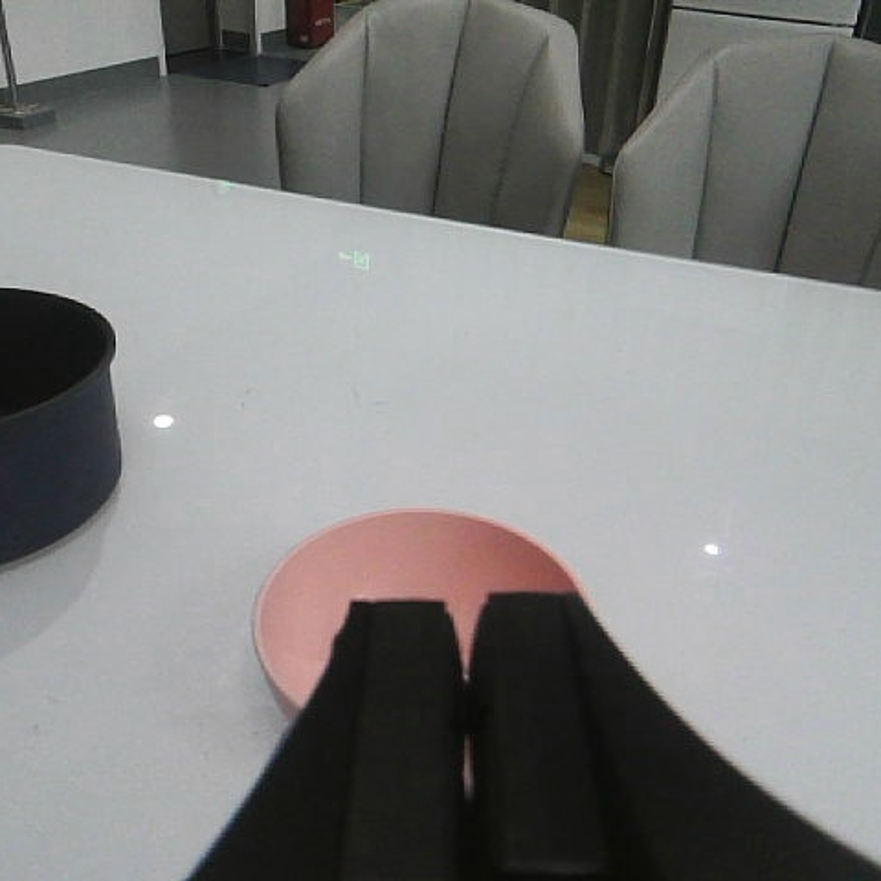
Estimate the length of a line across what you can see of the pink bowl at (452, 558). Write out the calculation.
Actual size ≈ 13.6 cm
Edges: (254, 638), (540, 545)
Apparent size = √((540 − 254)² + (638 − 545)²) = 301 px
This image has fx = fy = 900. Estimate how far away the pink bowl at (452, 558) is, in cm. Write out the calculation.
Depth = focal length × actual size / apparent size = 900 × 13.6 / 301 = 40.7 cm
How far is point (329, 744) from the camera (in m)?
0.085
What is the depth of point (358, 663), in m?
0.099
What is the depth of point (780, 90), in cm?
120.7
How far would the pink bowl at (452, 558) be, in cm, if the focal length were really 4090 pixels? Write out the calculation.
Depth = focal length × actual size / apparent size = 4090 × 13.6 / 301 = 184.8 cm
